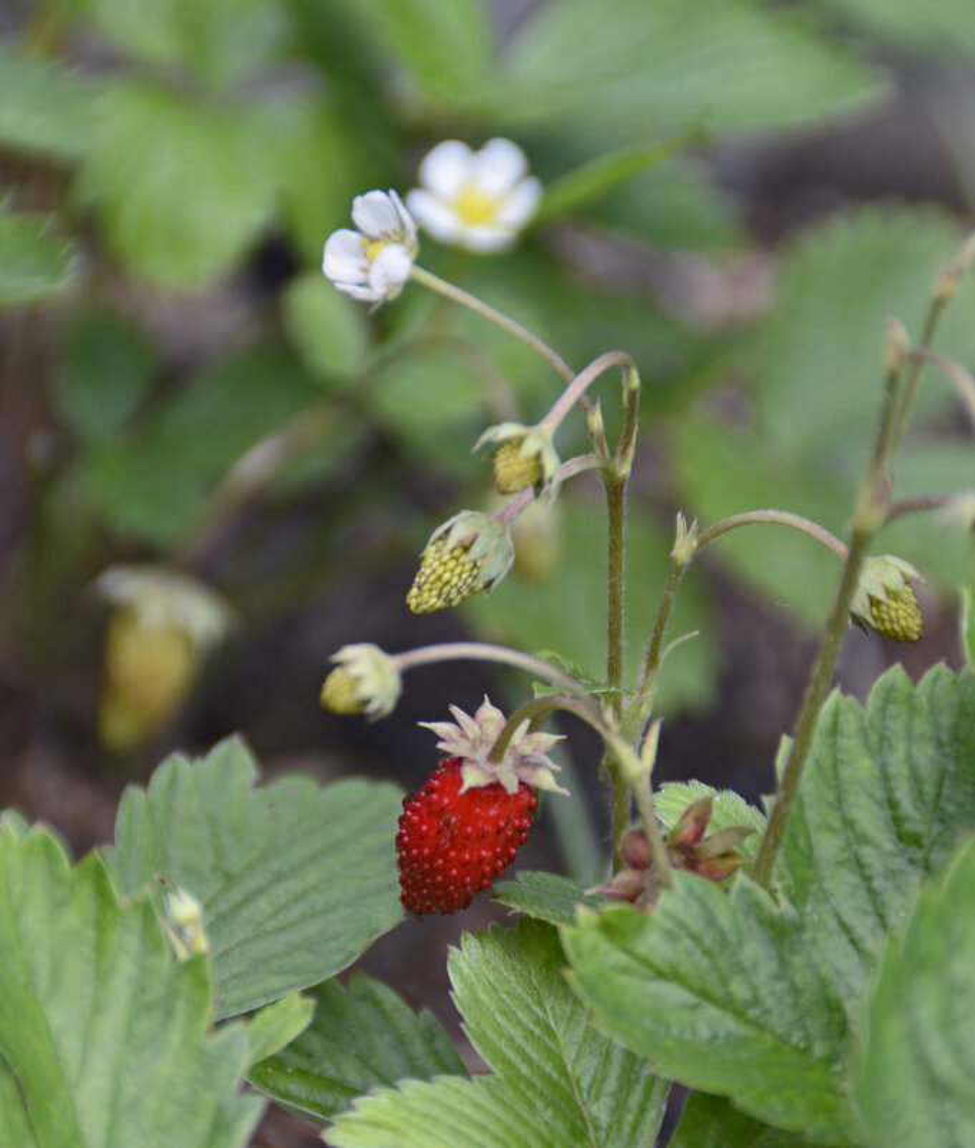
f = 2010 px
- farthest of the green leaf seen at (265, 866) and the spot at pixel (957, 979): the green leaf seen at (265, 866)
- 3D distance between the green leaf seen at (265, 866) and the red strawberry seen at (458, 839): 0.022 m
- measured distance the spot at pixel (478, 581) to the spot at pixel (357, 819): 0.029 m
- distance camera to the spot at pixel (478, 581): 0.156 m
